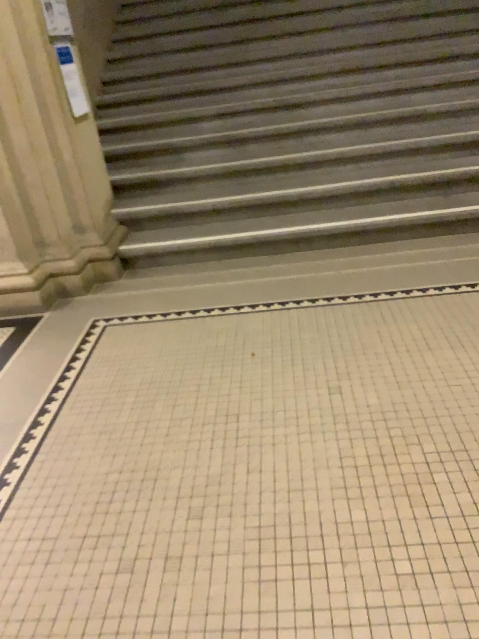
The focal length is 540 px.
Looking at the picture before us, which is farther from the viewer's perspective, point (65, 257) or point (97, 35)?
point (97, 35)

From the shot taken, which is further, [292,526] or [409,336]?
[409,336]

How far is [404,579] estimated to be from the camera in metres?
1.36

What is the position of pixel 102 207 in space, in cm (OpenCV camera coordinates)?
(-88, -68, 348)

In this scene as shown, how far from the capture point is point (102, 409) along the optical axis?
2.19 metres

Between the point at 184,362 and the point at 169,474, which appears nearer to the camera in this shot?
the point at 169,474

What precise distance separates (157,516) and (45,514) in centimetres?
38

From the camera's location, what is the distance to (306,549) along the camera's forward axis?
148 cm

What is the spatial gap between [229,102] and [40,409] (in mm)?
3119

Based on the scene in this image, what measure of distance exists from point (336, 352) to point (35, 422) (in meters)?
1.30

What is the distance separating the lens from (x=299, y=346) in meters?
2.43

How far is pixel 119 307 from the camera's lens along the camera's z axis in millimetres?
3084

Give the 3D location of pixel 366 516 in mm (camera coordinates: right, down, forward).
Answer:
(372, 591, 1551)

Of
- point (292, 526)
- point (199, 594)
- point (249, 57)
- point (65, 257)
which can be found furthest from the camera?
point (249, 57)

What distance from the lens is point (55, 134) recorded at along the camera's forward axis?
310 cm

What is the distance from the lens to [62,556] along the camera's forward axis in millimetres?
1568

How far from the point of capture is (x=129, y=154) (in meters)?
4.15

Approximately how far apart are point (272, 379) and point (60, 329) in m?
1.30

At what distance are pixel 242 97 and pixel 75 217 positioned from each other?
1.94 metres

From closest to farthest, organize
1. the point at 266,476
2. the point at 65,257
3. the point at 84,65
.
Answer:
the point at 266,476, the point at 65,257, the point at 84,65

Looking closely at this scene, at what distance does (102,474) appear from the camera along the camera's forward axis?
185 centimetres

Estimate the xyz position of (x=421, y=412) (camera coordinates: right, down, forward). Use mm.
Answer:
(656, 355, 1915)

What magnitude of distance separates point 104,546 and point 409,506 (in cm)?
90
